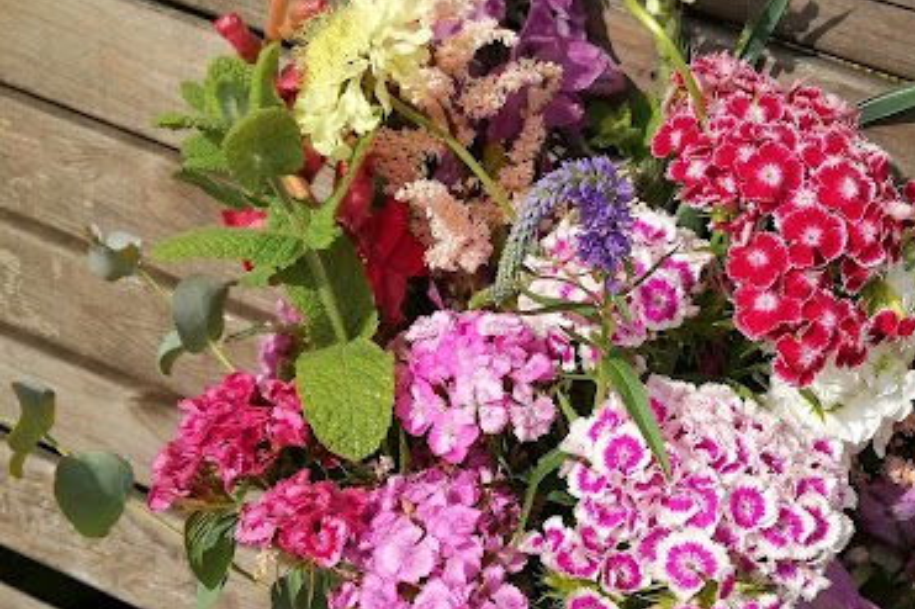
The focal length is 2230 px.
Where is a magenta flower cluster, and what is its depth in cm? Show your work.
Pixel: (691, 523)
Edge pixels: (548, 573), (844, 472)
Apparent span = √((844 - 548)² + (573 - 472)²) = 313 px
Physical span ≈ 8.7 cm
Depth = focal length · physical span / apparent span = 2230 · 8.7 / 313 = 62.0 cm
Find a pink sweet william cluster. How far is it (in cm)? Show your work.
Pixel: (792, 213)
Edge pixels: (713, 55), (864, 358)
Apparent span = √((864 - 713)² + (358 - 55)²) = 339 px
Physical span ≈ 9.2 cm
Depth = focal length · physical span / apparent span = 2230 · 9.2 / 339 = 60.5 cm
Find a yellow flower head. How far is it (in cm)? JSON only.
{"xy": [361, 62], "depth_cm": 61.8}
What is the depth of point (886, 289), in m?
0.629
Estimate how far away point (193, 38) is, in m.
0.812
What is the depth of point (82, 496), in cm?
66.5
